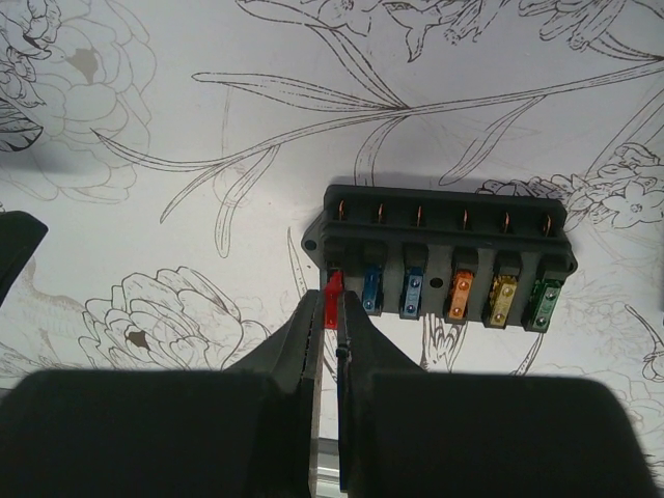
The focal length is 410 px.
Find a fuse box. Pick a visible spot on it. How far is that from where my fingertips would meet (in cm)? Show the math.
Where the fingertips would meet: at (319, 300), depth ≈ 14.9 cm
Fuse box: at (460, 256), depth ≈ 14.7 cm
Ahead = object depth - fingertip depth = 14.7 - 14.9 = -0.2 cm
Right of the fingertips ≈ 5.1 cm
Down from the fingertips ≈ -1.6 cm
Distance = √(ahead² + right² + down²) = √((-0.2)² + 5.1² + (-1.6)²) = 5.3 cm
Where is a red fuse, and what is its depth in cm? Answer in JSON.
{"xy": [333, 291], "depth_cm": 14.1}
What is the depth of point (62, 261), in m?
0.221
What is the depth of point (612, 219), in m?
0.160
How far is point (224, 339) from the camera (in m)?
0.233
